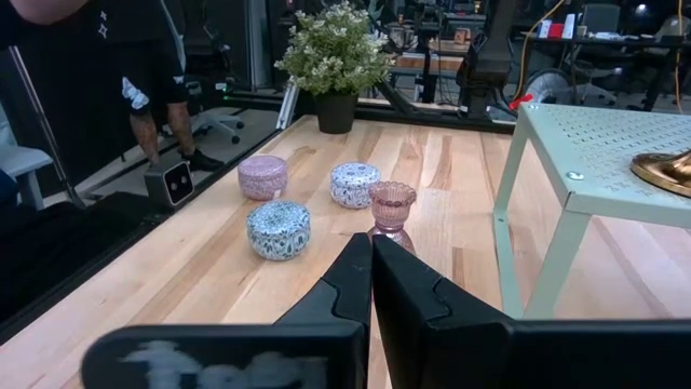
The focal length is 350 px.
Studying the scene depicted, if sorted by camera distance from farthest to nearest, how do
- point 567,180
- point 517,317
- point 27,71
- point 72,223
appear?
1. point 27,71
2. point 72,223
3. point 517,317
4. point 567,180

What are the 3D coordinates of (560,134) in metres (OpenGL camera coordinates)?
(0.176, 0.050, -0.285)

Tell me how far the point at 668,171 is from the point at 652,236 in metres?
0.260

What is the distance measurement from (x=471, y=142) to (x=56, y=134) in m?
2.505

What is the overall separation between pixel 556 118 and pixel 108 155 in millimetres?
3006

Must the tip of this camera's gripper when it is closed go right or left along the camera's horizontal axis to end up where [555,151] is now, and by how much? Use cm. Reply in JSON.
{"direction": "right", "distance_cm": 14.0}

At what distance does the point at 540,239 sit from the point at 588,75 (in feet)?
13.718

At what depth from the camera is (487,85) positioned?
688 mm

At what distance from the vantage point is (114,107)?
263.1cm

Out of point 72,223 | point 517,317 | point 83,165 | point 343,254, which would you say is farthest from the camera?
point 83,165

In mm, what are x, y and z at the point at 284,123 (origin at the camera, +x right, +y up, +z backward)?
(-121, 145, -712)

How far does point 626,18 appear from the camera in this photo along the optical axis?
11.104ft

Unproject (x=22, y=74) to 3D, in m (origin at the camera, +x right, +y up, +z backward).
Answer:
(-1.729, 0.653, -1.876)

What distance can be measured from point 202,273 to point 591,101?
4487mm

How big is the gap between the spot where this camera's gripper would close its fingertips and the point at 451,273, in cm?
25.3

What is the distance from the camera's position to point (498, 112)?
2.401 ft

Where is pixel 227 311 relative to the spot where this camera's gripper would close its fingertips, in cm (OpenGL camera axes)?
(-10.8, -7.7, -18.2)

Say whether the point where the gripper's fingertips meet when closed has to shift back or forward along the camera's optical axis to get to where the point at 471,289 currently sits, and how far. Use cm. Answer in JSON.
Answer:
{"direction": "forward", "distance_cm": 21.2}

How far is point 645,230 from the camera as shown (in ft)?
1.330

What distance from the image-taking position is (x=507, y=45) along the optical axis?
2.045 feet

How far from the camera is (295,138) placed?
2.163 ft

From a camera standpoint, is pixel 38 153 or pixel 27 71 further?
pixel 27 71

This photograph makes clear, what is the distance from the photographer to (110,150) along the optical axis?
262.3 cm

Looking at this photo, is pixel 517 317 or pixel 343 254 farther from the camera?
pixel 517 317

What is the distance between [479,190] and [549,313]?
0.926 feet

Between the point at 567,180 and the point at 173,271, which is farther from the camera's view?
the point at 173,271

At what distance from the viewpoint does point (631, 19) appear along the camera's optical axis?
3387 millimetres
